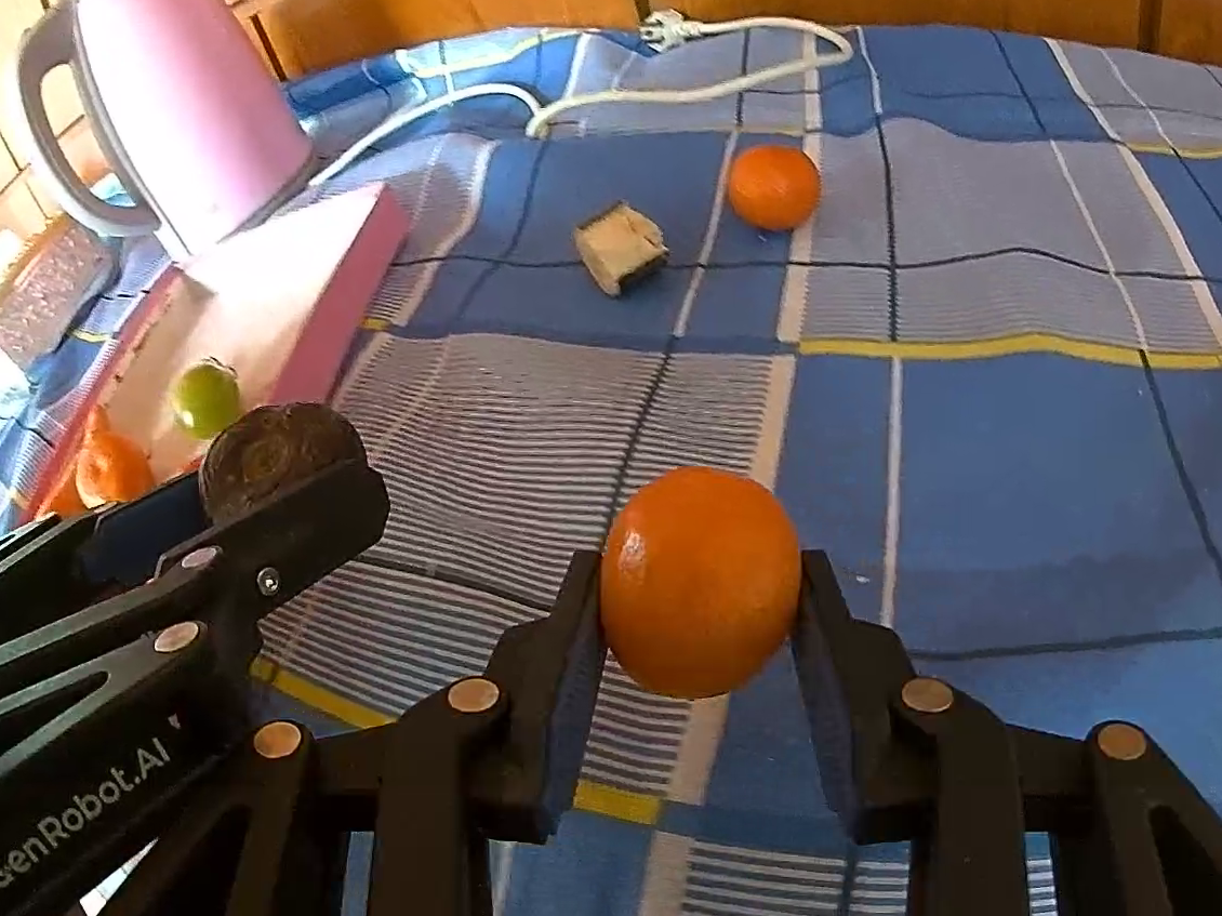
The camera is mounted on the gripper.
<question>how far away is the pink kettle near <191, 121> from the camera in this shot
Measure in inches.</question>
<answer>12.8 in</answer>
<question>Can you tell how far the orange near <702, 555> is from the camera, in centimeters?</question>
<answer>10.0 cm</answer>
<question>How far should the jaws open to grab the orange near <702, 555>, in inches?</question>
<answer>1.3 in</answer>
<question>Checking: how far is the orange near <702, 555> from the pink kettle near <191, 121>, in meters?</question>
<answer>0.460 m</answer>
